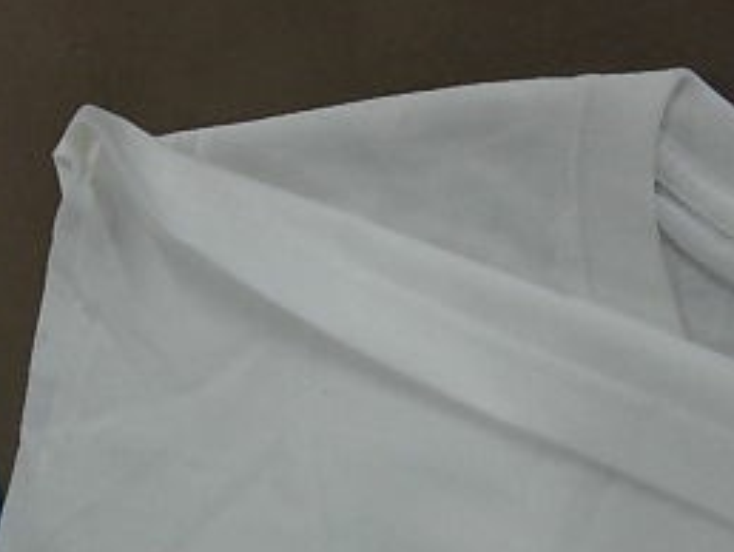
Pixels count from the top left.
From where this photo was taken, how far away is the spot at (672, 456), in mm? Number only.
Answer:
356
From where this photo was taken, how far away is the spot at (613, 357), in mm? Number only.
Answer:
359
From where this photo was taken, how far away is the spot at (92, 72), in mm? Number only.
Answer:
404
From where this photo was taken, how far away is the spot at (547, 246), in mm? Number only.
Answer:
361
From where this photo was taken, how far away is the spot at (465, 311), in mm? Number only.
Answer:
369
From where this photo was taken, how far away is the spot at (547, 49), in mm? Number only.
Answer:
362
